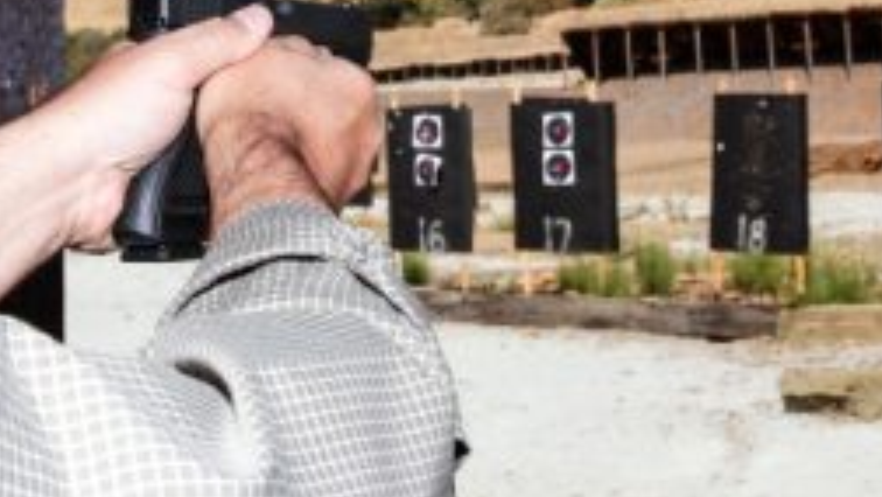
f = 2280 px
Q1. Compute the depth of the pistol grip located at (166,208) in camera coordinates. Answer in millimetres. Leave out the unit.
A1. 897

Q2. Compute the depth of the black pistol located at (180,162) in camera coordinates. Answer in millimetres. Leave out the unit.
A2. 906

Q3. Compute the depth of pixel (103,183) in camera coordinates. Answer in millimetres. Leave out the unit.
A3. 893

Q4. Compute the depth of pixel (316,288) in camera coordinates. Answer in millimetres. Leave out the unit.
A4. 649

